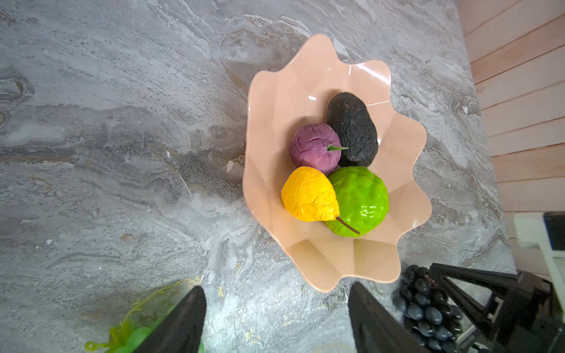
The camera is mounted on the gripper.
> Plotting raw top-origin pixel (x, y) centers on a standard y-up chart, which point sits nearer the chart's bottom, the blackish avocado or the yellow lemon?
the blackish avocado
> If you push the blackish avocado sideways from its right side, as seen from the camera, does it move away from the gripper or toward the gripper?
toward the gripper
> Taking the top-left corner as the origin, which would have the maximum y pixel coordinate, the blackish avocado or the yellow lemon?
the yellow lemon
